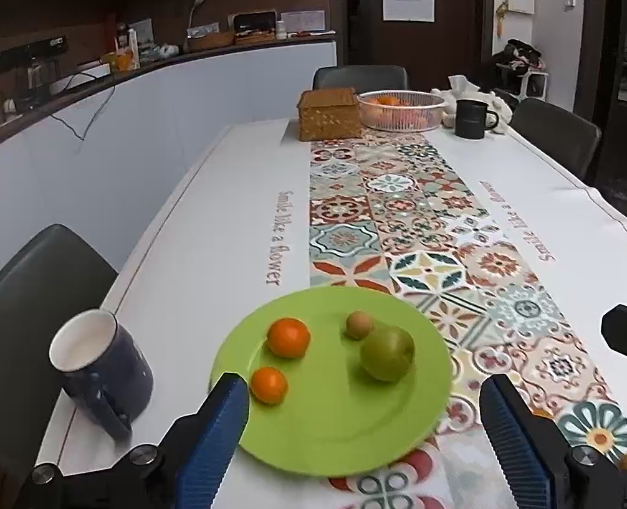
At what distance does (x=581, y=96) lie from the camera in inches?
59.13

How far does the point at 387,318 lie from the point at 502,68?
2.161 meters

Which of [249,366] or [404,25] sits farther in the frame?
[404,25]

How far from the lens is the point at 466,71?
7.202 feet

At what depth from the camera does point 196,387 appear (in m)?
0.351

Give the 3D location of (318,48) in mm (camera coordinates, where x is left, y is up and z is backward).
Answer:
(5, 1049, -1760)

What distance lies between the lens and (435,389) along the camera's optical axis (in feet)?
0.982

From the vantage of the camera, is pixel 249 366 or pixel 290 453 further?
pixel 249 366

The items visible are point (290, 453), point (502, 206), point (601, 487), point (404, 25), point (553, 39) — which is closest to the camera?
point (601, 487)

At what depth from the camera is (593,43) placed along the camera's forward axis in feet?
4.298

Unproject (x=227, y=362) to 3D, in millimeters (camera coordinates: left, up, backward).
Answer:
(84, -101, -349)

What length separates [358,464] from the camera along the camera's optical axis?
0.251 m

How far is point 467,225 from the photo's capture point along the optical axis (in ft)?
1.800

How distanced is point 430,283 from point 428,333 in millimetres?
106

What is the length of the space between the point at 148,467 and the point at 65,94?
1.432 meters

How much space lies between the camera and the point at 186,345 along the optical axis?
401 mm

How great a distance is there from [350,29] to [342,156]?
172.0 centimetres

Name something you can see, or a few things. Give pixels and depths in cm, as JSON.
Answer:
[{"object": "green apple", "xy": [387, 353], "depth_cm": 30.6}, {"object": "small brown fruit", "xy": [358, 325], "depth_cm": 36.8}, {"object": "black mug", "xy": [473, 119], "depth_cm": 88.5}, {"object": "white fruit basket", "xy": [401, 109], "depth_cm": 92.1}, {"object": "dark blue mug", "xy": [104, 371], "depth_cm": 28.2}, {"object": "wicker box", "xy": [330, 113], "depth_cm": 91.3}]
